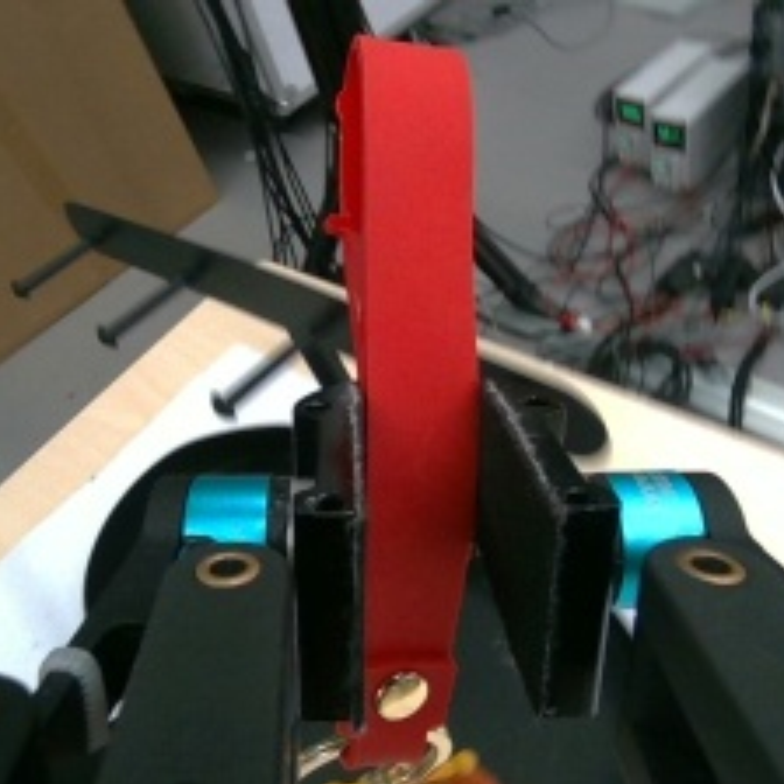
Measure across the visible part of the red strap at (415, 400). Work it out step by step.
Physical size ≈ 1.4 cm
Endpoints: (366, 402), (478, 399)
Apparent size = √((478 − 366)² + (402 − 399)²) = 112 px
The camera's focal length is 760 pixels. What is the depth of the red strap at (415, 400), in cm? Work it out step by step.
Depth = focal length × physical size / apparent size = 760 × 1.4 / 112 = 9.5 cm
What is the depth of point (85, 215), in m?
0.31
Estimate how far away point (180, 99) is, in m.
2.24
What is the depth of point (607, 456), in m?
0.39
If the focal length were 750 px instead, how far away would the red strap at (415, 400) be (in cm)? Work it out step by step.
Depth = focal length × physical size / apparent size = 750 × 1.4 / 112 = 9.4 cm
